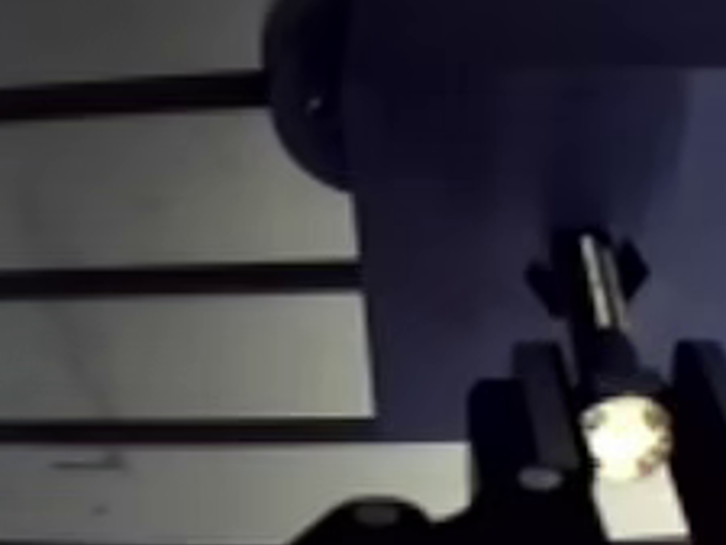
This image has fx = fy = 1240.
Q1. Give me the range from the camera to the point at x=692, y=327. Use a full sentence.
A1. Along the camera's viewing axis, the point at x=692, y=327 is 20.7 cm out.

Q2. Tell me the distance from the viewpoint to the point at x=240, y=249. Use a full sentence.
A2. The z-distance from the camera to the point at x=240, y=249 is 29.0 cm.

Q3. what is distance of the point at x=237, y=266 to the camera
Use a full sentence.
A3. The point at x=237, y=266 sits 30.1 cm from the camera.

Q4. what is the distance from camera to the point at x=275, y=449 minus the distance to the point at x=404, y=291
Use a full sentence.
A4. Measured from the camera, the point at x=275, y=449 sits behind the point at x=404, y=291 by 12.2 cm.

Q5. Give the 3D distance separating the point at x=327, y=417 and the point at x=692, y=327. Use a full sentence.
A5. The point at x=327, y=417 and the point at x=692, y=327 are 13.3 cm apart.

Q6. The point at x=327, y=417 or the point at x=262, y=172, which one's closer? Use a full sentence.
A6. Depth-wise, of the point at x=262, y=172 and the point at x=327, y=417, the nearer is the point at x=262, y=172.

